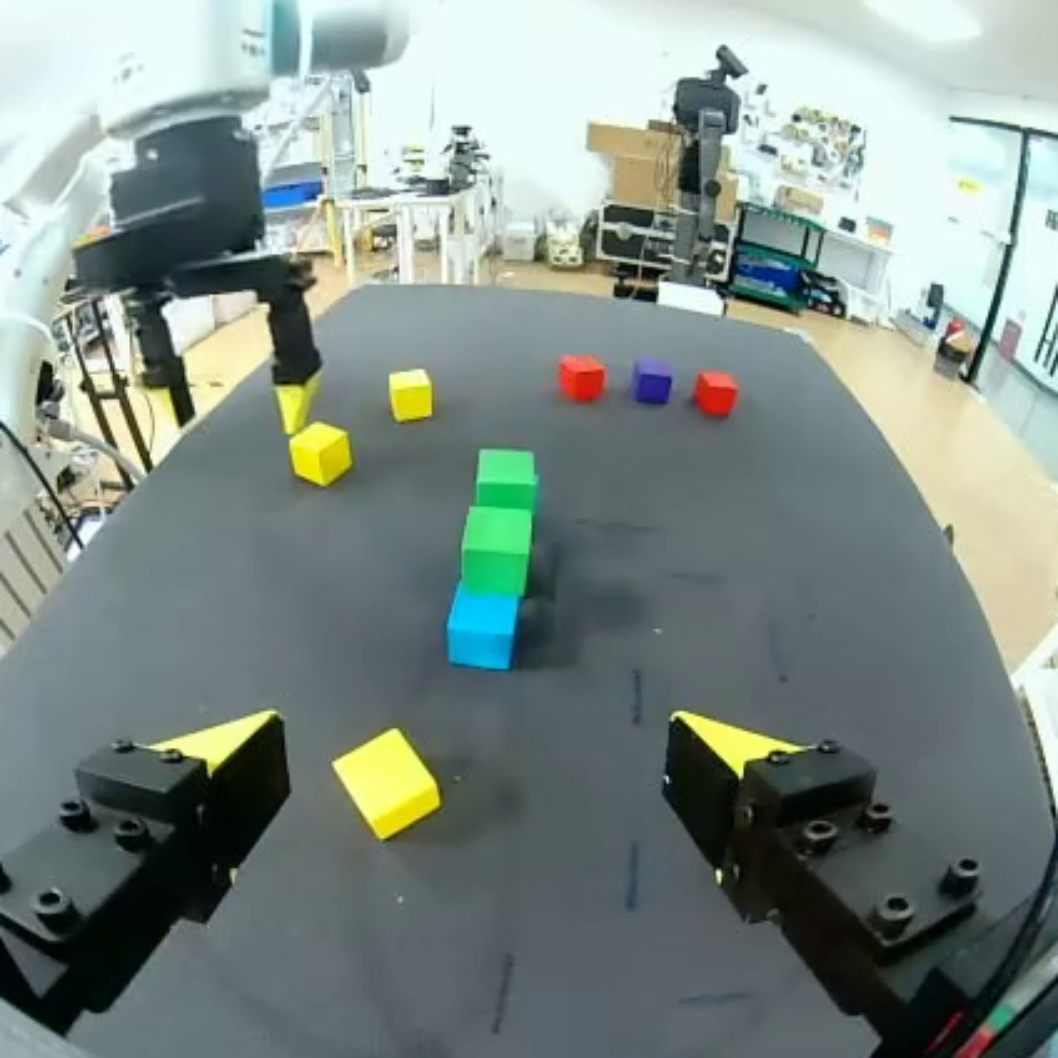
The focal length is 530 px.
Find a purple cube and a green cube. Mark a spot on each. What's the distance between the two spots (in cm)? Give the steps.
Purple cube: at (655, 380), depth ≈ 44.3 cm
Green cube: at (497, 535), depth ≈ 23.8 cm
Offset in the image plane ≈ 19.8 cm
Depth offset = 44.3 − 23.8 = 20.5 cm
Distance = √(offset in the image plane² + depth offset²) = √(19.8² + 20.5²) = 28.5 cm
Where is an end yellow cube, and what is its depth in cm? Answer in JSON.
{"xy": [410, 385], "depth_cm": 40.7}
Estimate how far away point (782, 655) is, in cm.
25.9
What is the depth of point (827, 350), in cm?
272.4
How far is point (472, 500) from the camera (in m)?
0.35
